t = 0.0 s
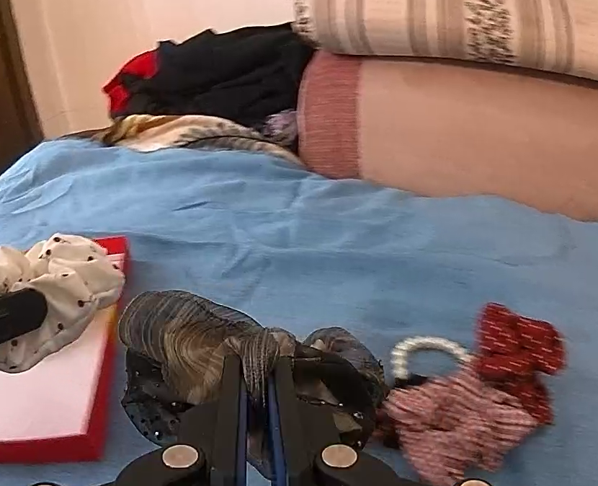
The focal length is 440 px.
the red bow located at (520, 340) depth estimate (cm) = 26.4
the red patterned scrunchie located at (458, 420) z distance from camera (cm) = 23.9
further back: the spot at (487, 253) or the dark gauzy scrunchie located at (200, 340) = spot at (487, 253)
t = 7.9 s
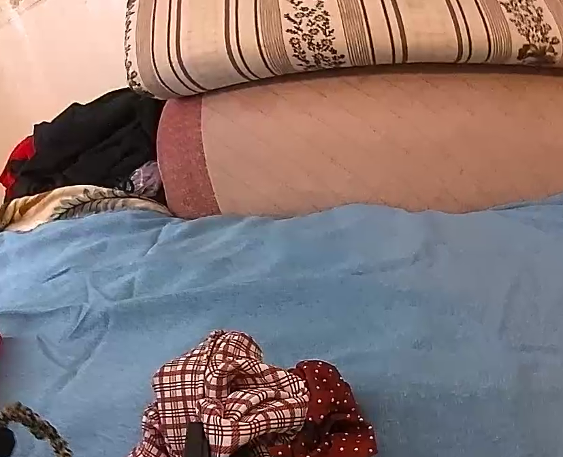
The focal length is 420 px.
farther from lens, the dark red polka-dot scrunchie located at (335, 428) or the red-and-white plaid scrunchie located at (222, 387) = dark red polka-dot scrunchie
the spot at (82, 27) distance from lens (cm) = 78.4
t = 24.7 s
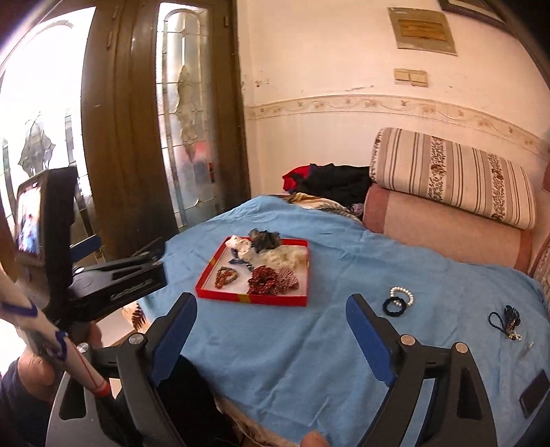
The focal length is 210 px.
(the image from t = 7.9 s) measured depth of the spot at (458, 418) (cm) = 22.4
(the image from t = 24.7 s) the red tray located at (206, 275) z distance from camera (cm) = 53.1
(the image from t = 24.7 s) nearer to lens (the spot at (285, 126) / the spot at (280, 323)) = spot at (280, 323)
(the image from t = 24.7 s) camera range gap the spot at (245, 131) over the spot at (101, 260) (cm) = 47.2
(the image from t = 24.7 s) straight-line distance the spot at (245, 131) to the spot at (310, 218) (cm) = 83.8
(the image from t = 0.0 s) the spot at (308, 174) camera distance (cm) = 62.9
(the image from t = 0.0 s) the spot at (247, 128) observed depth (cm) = 68.0
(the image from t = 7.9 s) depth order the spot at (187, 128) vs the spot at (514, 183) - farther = spot at (187, 128)
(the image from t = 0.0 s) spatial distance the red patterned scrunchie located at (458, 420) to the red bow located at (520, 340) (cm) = 7.0
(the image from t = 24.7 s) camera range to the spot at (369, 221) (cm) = 79.1
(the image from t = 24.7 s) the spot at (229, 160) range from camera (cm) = 128.0
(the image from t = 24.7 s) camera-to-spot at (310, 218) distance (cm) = 82.4
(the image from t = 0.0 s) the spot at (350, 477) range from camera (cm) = 6.8
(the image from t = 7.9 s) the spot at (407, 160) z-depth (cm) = 51.1
